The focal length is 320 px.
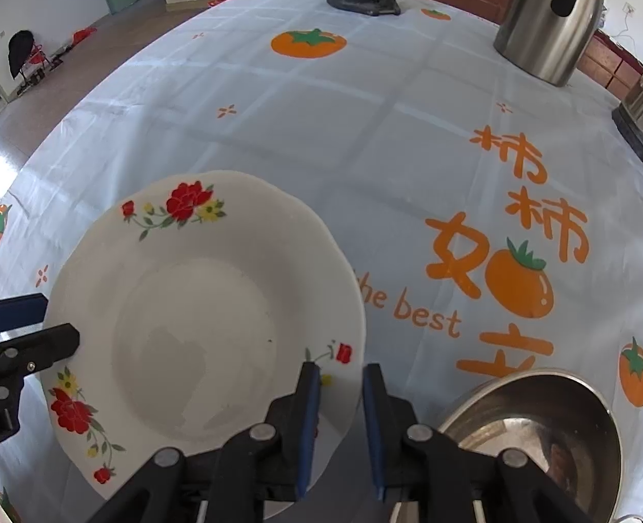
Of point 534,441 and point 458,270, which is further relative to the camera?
point 458,270

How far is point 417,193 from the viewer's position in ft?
0.684

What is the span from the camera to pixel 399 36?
32.9 centimetres

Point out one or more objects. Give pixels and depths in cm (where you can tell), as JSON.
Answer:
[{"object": "tall steel flask", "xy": [549, 15]}, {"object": "shiny steel bowl", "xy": [531, 435], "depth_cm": 10.8}]

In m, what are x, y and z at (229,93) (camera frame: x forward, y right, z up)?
(0.267, -0.090, 0.165)

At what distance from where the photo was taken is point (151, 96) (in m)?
0.279

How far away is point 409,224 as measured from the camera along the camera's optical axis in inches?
7.75

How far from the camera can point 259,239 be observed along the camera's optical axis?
0.154 m

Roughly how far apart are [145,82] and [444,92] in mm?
343

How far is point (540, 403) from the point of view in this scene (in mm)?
104

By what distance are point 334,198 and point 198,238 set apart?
0.092 m

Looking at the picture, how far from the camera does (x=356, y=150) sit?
226 millimetres

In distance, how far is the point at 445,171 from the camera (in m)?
0.218

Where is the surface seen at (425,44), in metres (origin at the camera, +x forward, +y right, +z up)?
(0.321, 0.128, 0.286)

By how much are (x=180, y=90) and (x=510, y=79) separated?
39.2 cm

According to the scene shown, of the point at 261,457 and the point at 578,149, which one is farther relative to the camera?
the point at 578,149

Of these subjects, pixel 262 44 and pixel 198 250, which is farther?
pixel 262 44

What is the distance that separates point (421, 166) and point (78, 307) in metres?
0.247
